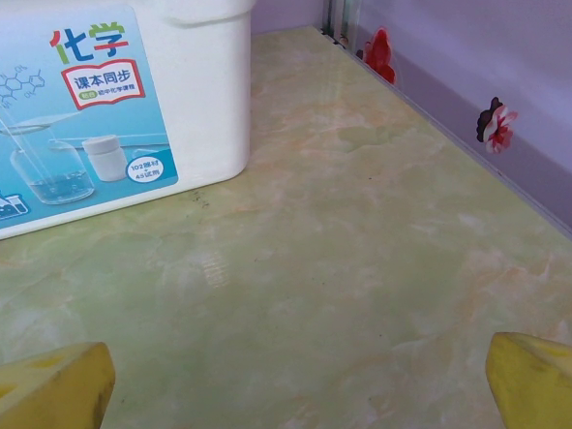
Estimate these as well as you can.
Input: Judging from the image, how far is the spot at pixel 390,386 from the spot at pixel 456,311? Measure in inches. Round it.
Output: 2 in.
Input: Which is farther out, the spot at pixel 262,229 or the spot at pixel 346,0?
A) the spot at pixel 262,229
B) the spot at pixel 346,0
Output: B
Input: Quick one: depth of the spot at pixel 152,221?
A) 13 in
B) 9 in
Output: B
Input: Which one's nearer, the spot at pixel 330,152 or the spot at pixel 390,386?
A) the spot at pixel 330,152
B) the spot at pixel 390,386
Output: B
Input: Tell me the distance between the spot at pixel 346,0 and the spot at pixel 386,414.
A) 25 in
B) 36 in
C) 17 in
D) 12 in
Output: C
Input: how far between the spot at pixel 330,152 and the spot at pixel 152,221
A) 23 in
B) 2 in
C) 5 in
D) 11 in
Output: C
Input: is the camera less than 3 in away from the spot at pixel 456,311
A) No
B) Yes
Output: A
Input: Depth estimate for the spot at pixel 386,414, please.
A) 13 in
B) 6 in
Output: B
